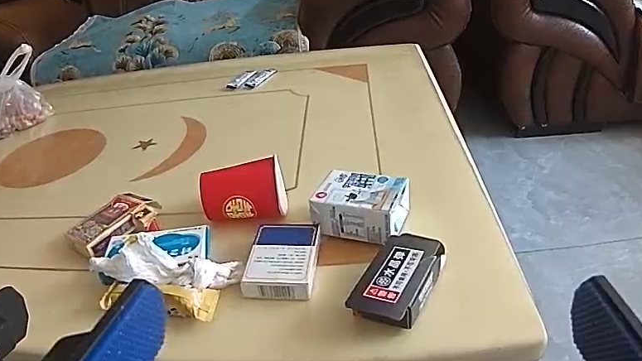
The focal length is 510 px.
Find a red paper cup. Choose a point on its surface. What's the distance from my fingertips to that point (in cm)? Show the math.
Where the fingertips would meet: at (370, 280), depth ≈ 12.9 cm
Red paper cup: at (246, 191), depth ≈ 51.3 cm
Ahead = object depth − fingertip depth = 51.3 − 12.9 = 38.4 cm
Right of the fingertips ≈ -12.4 cm
Down from the fingertips ≈ 1.7 cm
Straight-line distance = √(ahead² + right² + down²) = √(38.4² + (-12.4)² + 1.7²) = 40.4 cm
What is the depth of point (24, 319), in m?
0.136
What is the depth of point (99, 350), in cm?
8.7
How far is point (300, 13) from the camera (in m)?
1.479
